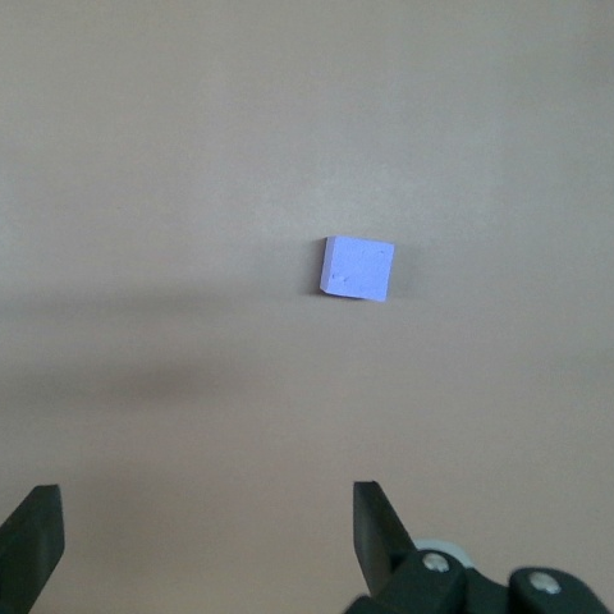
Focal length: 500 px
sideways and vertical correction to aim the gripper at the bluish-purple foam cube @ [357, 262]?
Right: 12.9 centimetres, up: 6.7 centimetres
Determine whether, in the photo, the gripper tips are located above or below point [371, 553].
Above
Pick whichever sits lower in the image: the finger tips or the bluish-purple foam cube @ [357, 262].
The finger tips
